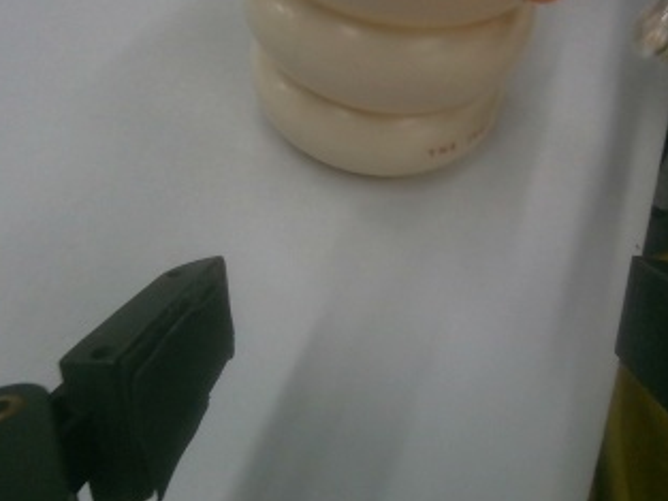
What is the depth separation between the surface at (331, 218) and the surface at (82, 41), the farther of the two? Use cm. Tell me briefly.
By about 4.1 cm.

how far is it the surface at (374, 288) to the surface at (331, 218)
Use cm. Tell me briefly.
Estimated: 3.3 cm.

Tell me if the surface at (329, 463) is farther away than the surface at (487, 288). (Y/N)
N

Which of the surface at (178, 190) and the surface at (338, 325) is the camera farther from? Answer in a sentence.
The surface at (178, 190) sits farther back.

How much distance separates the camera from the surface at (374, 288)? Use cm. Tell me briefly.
16.2 cm.

